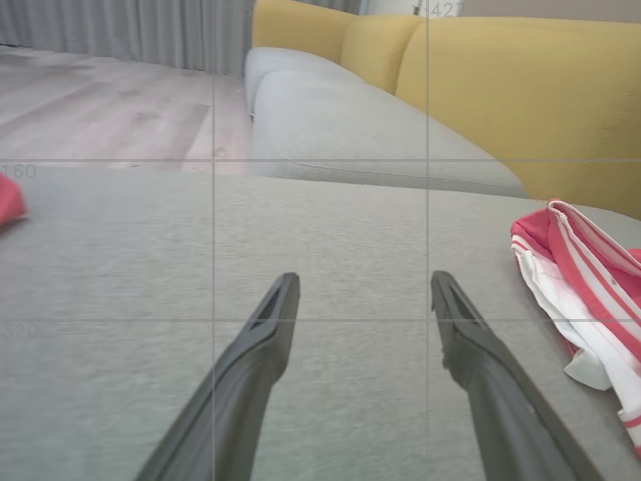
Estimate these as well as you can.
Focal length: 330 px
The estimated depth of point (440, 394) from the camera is 6.3 inches.
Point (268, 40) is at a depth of 98.5 inches.
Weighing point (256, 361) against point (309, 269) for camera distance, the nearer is point (256, 361).
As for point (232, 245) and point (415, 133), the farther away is point (415, 133).
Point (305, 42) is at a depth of 98.1 inches.
